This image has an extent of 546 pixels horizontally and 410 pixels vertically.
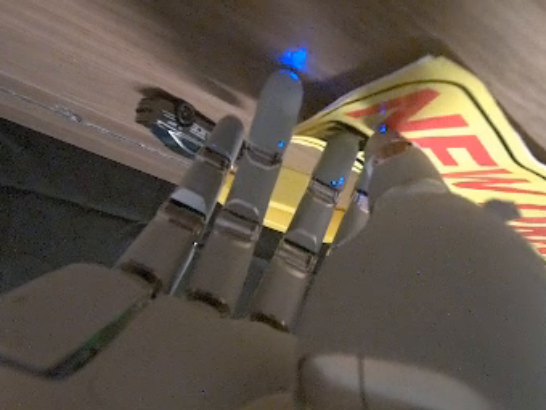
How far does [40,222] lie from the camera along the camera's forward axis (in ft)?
1.925

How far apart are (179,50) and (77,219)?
57.1 centimetres

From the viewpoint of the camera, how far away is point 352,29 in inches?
3.07

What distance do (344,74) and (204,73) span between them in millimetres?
50

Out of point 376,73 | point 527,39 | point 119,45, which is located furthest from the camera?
point 119,45

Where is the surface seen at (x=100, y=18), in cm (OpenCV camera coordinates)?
(-5.1, -5.1, 11.3)

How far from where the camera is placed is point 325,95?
10.5 cm

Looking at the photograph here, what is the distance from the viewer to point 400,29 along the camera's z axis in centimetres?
7.3

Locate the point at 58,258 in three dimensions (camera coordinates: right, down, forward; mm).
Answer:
(-345, 81, 589)

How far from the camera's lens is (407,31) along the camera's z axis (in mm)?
73

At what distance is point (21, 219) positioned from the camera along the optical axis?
1.905 ft

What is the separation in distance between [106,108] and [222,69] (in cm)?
11.3

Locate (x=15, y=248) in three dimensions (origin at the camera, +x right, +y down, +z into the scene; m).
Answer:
(-0.402, 0.065, 0.575)

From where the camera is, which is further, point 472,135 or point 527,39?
point 472,135

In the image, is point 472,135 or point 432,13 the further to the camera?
point 472,135

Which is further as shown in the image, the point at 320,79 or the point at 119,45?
the point at 119,45

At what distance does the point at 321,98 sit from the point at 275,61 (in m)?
0.017

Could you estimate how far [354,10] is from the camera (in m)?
0.073

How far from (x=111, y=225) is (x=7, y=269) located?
16.0 centimetres

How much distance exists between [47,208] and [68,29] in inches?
21.62

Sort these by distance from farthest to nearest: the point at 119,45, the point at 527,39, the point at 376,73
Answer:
1. the point at 119,45
2. the point at 376,73
3. the point at 527,39

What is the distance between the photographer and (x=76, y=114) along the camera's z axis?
0.241 m

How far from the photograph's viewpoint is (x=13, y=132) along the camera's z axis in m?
0.558
